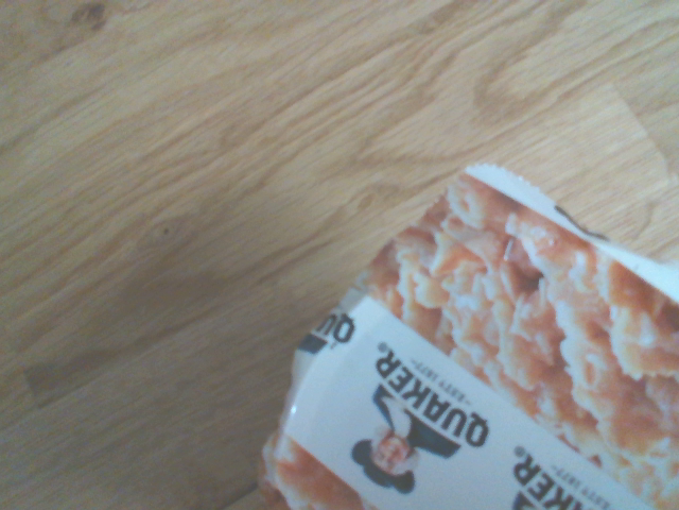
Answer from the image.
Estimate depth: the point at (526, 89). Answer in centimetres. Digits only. 21.3
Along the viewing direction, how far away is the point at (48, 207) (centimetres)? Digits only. 21.7
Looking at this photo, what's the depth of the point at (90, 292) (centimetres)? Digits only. 20.9
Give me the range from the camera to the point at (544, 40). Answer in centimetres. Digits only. 21.7
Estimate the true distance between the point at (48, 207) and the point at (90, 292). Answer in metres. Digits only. 0.034
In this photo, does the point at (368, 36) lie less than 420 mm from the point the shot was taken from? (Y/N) Y
